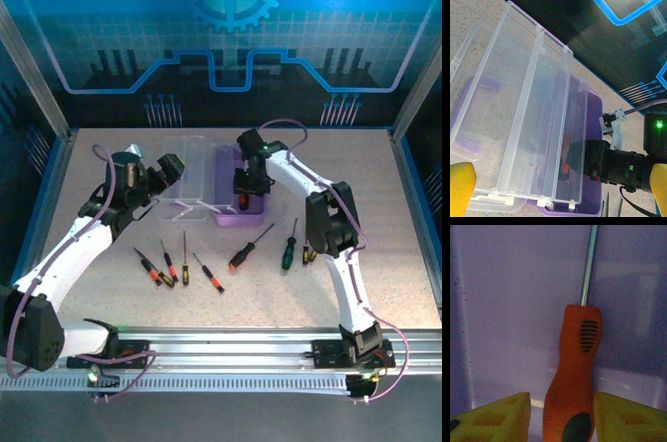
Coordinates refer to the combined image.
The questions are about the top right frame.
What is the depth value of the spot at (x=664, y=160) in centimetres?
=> ~24.2 cm
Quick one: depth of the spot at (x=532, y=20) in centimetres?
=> ~25.7 cm
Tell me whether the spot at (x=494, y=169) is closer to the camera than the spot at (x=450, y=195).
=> No
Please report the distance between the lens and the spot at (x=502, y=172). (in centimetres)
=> ~17.8 cm
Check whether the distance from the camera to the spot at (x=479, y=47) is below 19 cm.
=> No
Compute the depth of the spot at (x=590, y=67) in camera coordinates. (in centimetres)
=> ~60.0 cm
